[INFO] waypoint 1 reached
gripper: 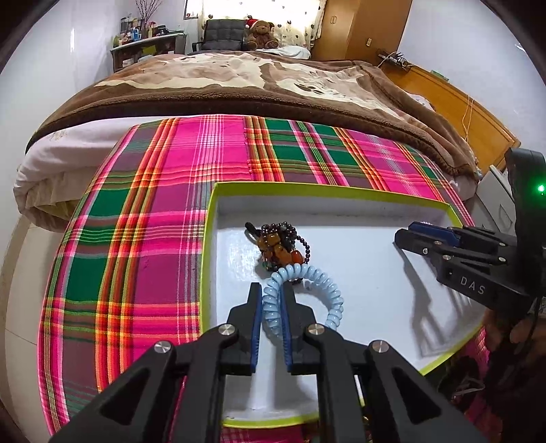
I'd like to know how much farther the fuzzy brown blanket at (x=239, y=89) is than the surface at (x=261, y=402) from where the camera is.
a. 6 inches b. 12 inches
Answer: b
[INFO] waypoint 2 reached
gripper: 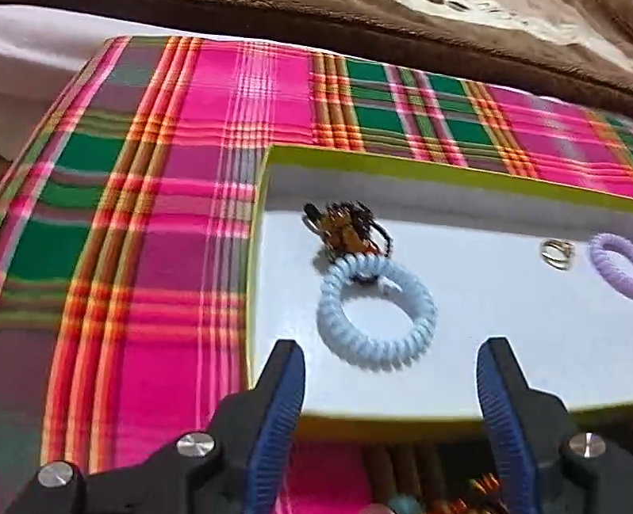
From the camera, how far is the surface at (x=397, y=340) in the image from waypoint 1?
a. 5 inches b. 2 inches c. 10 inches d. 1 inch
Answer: a
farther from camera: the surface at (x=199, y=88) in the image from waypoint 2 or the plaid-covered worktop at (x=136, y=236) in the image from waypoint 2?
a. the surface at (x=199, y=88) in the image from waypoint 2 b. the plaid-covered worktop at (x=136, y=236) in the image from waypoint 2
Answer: a
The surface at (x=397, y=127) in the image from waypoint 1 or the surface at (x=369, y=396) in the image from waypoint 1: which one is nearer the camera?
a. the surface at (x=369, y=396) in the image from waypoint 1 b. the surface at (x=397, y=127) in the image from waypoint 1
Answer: a
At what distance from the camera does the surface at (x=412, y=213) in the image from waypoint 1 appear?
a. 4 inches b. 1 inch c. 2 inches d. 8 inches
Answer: d
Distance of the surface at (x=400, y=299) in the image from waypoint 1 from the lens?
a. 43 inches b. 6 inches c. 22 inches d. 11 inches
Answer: b
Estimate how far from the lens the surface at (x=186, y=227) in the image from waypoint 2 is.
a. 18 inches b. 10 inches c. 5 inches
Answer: b
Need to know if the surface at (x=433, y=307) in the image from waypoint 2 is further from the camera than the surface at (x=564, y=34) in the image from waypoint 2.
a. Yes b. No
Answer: b
